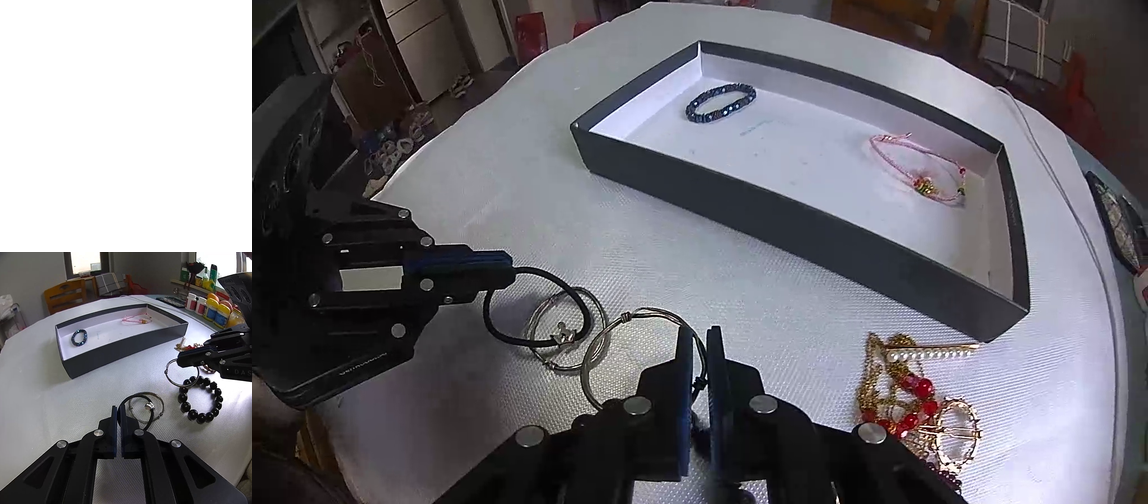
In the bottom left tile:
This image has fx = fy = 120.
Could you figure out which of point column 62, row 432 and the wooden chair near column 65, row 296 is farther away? The wooden chair near column 65, row 296 is further.
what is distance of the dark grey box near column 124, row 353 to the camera It's about 0.209 meters away.
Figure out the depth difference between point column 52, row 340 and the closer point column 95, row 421 It's 0.131 meters farther away.
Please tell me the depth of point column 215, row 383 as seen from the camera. About 0.164 meters.
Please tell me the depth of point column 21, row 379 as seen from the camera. About 0.183 meters from the camera.
